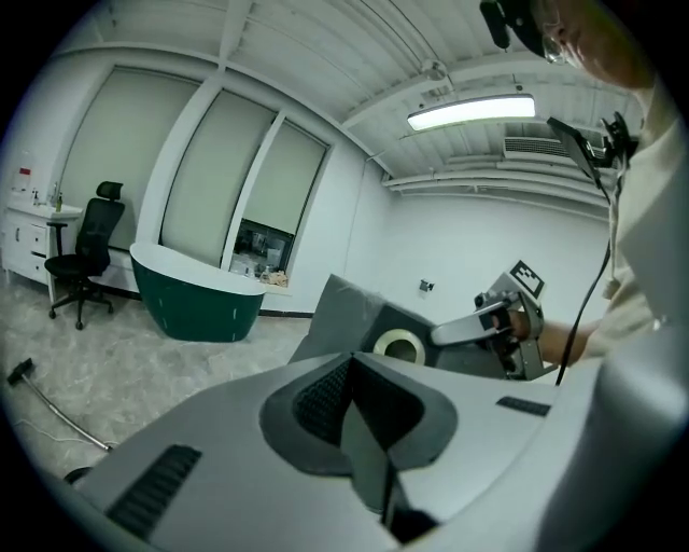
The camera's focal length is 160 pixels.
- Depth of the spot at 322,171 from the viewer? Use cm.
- 204.9 cm
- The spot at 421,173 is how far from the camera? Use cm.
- 240.5 cm
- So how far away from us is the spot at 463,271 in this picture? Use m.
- 1.929 m
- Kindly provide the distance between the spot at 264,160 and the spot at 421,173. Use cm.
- 245.2 cm
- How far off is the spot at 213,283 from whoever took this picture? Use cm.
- 137.7 cm
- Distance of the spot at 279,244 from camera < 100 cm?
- No
